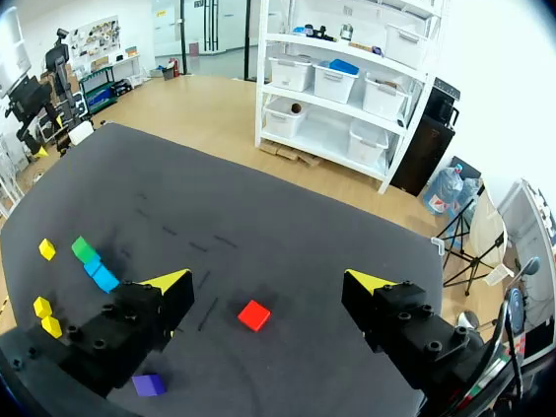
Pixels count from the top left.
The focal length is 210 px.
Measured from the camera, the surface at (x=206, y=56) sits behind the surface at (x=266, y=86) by 1.50 m.
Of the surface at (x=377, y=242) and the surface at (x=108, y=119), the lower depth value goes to the surface at (x=377, y=242).
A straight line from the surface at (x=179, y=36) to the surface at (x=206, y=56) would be 0.75 m long.
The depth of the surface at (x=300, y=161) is 1.66 m.
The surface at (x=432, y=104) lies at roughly 1.10 m from the camera.
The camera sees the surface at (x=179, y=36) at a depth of 2.52 m.
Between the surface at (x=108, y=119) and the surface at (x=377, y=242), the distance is 3.36 m.
